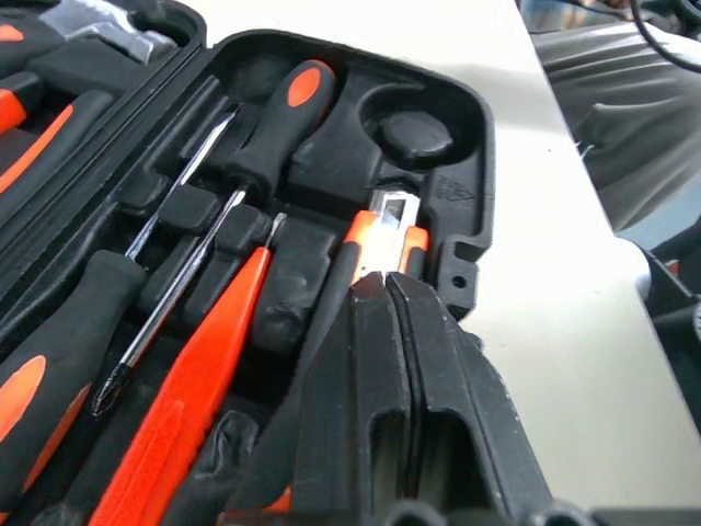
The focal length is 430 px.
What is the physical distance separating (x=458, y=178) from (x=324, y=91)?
7.5cm

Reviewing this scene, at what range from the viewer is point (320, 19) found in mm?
282

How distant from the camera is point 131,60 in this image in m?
0.19

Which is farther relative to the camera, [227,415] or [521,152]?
[521,152]

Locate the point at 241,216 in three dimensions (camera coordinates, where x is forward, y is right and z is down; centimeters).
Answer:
(15.4, -3.8, -1.7)

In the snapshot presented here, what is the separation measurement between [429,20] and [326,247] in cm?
23.3

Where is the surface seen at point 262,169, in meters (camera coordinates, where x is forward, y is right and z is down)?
(0.166, -0.033, -0.037)

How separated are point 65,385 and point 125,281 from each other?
0.03m

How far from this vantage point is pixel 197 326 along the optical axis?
0.433 feet

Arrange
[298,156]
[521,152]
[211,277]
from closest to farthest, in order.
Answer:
[211,277] → [298,156] → [521,152]

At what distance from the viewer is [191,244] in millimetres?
148

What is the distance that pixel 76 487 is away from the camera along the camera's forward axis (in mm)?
108

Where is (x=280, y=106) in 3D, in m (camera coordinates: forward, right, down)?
(0.188, -0.030, -0.069)

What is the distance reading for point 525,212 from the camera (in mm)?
204

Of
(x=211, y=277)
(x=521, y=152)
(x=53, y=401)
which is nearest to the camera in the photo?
(x=53, y=401)

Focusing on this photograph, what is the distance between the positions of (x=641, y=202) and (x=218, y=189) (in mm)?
908

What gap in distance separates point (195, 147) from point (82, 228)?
5.7 centimetres

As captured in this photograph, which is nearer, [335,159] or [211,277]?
[211,277]

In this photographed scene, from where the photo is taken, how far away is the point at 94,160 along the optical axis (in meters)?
0.15

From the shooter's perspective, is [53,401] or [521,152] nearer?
[53,401]

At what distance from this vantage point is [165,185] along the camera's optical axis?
0.530 feet

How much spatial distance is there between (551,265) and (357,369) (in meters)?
0.15

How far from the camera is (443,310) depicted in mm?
75
